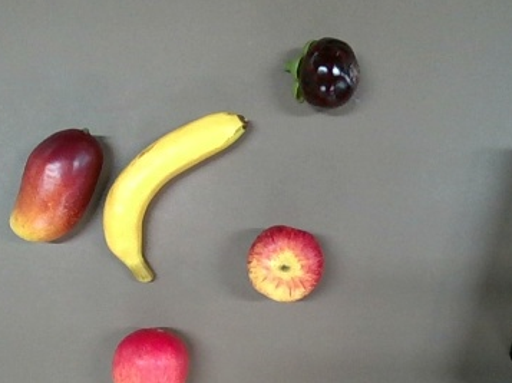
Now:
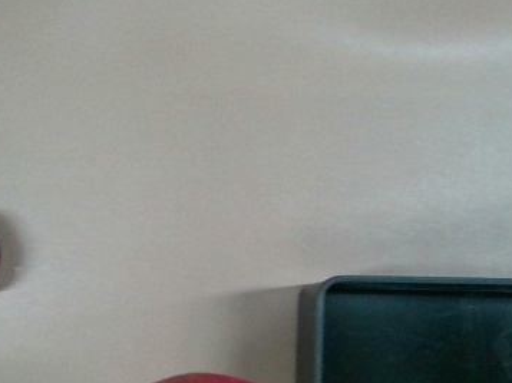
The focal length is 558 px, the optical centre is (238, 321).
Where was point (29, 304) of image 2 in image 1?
[358, 130]
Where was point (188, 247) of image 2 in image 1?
[487, 106]
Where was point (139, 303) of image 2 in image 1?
[440, 144]
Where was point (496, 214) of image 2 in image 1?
out of view
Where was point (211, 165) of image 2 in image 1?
out of view
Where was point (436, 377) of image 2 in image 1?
out of view
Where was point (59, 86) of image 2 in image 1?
out of view
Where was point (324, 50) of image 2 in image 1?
out of view
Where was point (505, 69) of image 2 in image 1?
out of view
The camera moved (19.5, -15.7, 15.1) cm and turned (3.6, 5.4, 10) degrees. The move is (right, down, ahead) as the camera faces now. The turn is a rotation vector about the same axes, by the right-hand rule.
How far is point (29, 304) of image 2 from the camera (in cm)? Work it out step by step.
Match in image 1: (358, 130)
Lens distortion: small
With the camera's turn undone = (358, 130) rotated by (-3.6, -5.4, -10) degrees = (272, 158)
Shift in x = 272 − 29 = 243 px
Pixels from centre = 272 − 238 = 34 px
Depth = (focal length × move right − pixels from centre × move ahead) ÷ shift = (558 × 19.5 − 34 × 15.1) ÷ 243 = (10881 − 513.4) ÷ 243 = 10367.6 ÷ 243 = 42.7 cm
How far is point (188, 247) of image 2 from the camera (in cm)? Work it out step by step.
Match in image 1: (487, 106)
Lens distortion: small
With the camera's turn undone = (487, 106) rotated by (-3.6, -5.4, -10) degrees = (386, 119)
Shift in x = 386 − 188 = 198 px
Pixels from centre = 386 − 238 = 148 px
Depth = (focal length × move right − pixels from centre × move ahead) ÷ shift = (558 × 19.5 − 148 × 15.1) ÷ 198 = (10881 − 2234.8) ÷ 198 = 8646.2 ÷ 198 = 43.7 cm
